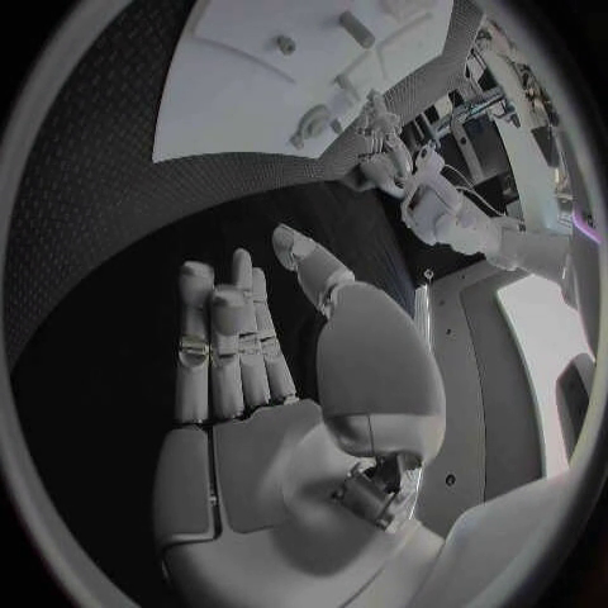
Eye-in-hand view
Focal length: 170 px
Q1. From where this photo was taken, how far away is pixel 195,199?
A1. 0.22 m.

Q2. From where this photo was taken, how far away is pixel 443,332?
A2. 1.79 m.

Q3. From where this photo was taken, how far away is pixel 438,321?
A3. 1.95 m.

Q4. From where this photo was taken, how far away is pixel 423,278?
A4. 2.38 m.

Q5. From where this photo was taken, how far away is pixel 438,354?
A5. 1.73 m.

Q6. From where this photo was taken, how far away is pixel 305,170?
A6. 0.41 m.

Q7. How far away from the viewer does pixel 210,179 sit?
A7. 0.21 m.

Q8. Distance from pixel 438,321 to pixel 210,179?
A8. 2.78 m.

